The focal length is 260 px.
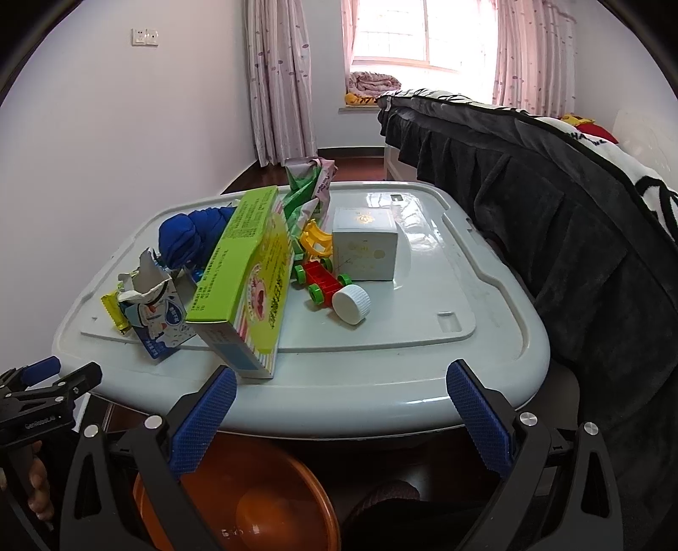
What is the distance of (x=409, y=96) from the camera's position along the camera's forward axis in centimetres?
75.3

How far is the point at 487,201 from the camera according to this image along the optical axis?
329 millimetres

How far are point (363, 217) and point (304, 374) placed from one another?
0.16 meters

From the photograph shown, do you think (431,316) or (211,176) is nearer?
(431,316)

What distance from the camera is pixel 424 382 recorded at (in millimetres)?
182

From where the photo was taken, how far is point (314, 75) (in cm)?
147.6

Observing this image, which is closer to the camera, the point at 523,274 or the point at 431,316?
the point at 431,316

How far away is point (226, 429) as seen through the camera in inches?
6.66

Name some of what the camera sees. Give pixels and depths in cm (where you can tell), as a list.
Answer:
- dark-draped bed (572, 221)
- white cap (352, 304): 21.5 cm
- toy car (323, 280): 25.7 cm

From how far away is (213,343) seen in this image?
0.15m

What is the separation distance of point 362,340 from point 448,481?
41.0 centimetres

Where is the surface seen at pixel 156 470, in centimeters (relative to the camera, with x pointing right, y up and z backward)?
(-4.7, -4.5, -4.1)

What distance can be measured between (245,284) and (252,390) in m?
0.09

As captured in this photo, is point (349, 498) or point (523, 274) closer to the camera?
point (523, 274)

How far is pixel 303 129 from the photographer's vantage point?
1700mm

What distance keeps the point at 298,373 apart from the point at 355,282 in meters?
0.12

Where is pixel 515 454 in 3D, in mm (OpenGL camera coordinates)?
(49, -45, -50)

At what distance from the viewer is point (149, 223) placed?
0.45 m
